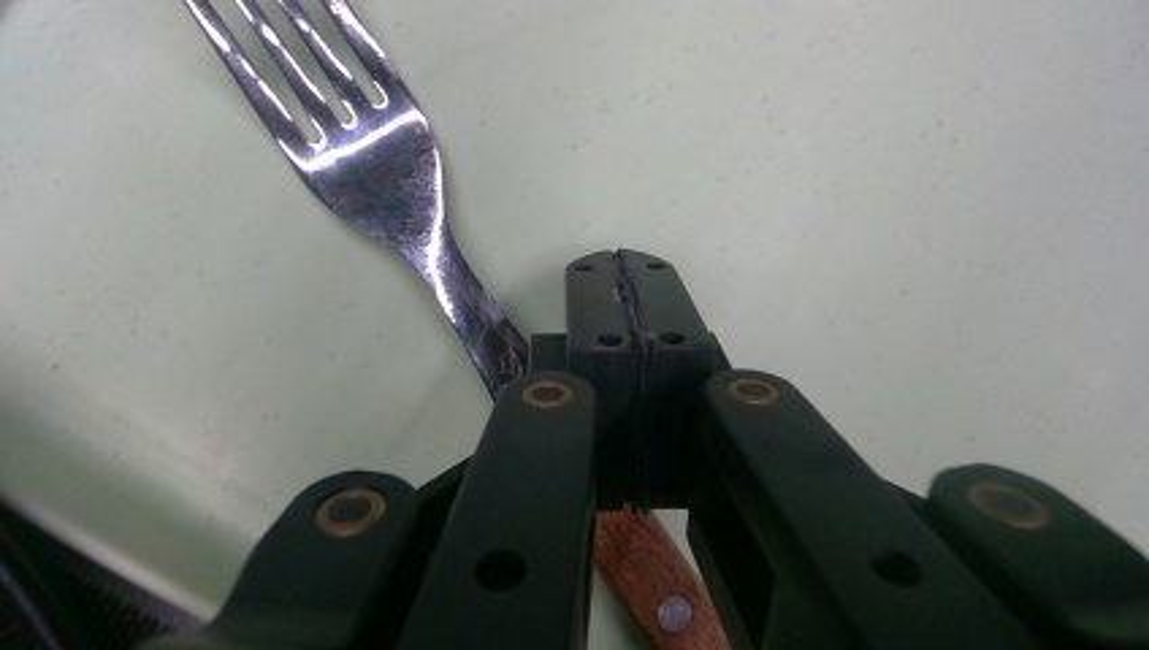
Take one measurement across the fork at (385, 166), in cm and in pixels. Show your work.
True size ~ 2.2 cm
Opposite edges: (328, 205), (432, 136)
Apparent size = sqrt((432 - 328)**2 + (205 - 136)**2) = 125 px
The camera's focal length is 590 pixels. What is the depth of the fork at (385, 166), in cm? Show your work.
Depth = focal length * true size / apparent size = 590 * 2.2 / 125 = 10.4 cm
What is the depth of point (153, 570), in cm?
9.4
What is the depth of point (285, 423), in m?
0.104
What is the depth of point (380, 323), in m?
0.106
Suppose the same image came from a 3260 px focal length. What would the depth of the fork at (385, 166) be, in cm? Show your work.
Depth = focal length * true size / apparent size = 3260 * 2.2 / 125 = 57.4 cm
